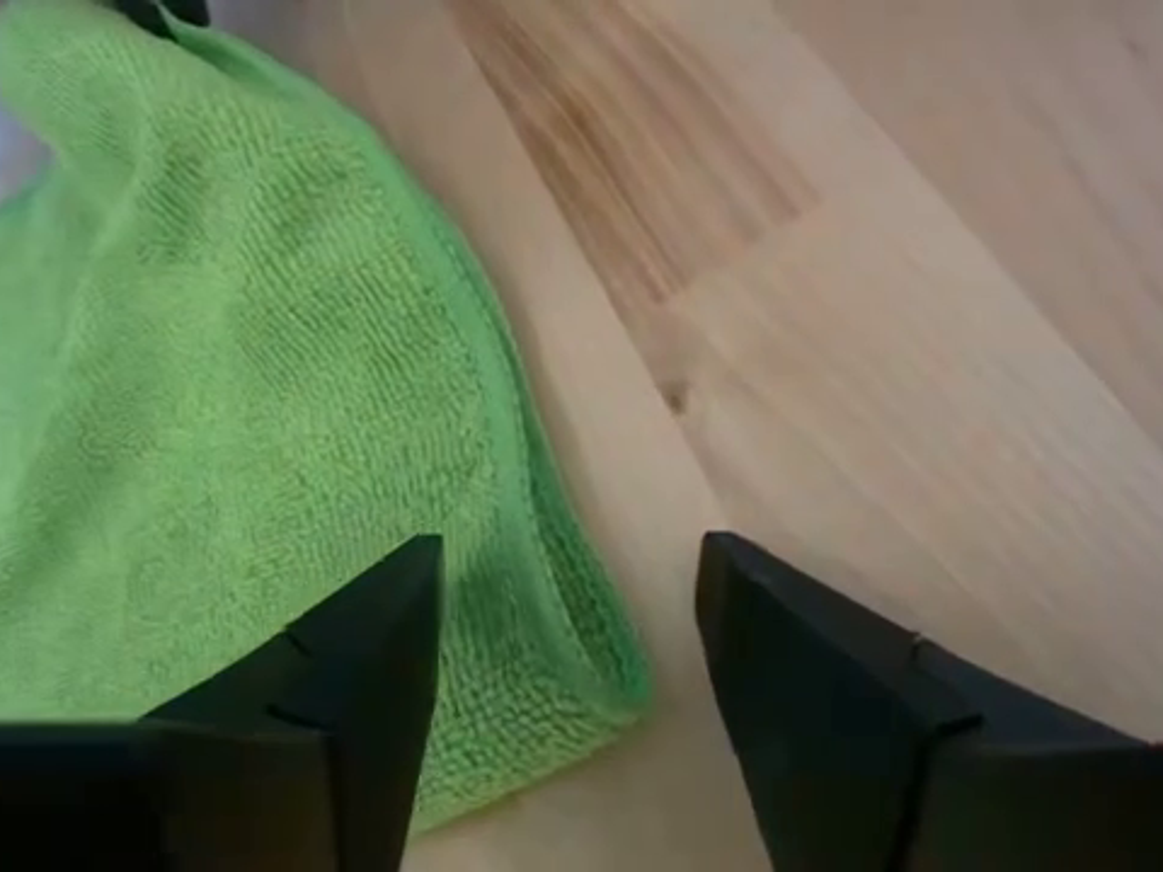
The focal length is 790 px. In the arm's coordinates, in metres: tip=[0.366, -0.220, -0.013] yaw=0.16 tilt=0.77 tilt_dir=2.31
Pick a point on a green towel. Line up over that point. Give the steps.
Green towel: pixel (175, 396)
Spot straight below the gripper: (591, 584)
Gap right in the picture ≈ -0.086 m
Gap up in the picture ≈ 0.041 m
Picture right, in the arm's axes = (cos(yaw), sin(yaw)) = (cos(0.16), sin(0.16)) = (0.987, 0.159)
Picture up, in the arm's axes = (-sin(yaw), cos(yaw)) = (-0.159, 0.987)
Move = gap right * picture right + gap up * picture up = -0.086 * (0.987, 0.159) + 0.041 * (-0.159, 0.987) = (-0.091, 0.027) m
Goal = tip + move = (0.366, -0.220) + (-0.091, 0.027) = (0.275, -0.193) m
Distance to move = sqrt((-0.091)^2 + 0.027^2) = 0.095 m
Lined up before moving (within 0.02 m)? 0.095 >= 0.02, so no
